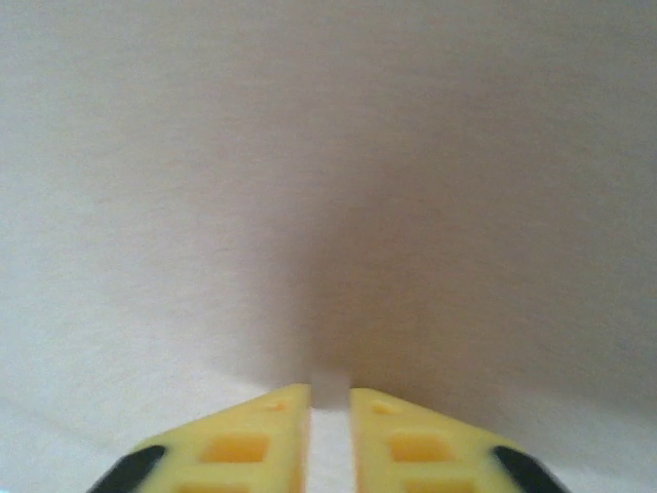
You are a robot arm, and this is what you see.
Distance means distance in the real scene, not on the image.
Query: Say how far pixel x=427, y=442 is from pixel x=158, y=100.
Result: approx 3.2 inches
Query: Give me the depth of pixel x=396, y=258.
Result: About 3.1 inches from the camera.
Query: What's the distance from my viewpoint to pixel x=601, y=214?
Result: Approximately 2.6 inches.
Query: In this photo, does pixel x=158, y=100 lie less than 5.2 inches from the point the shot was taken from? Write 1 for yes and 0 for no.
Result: 1
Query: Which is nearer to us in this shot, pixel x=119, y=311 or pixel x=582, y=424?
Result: Closer: pixel x=582, y=424
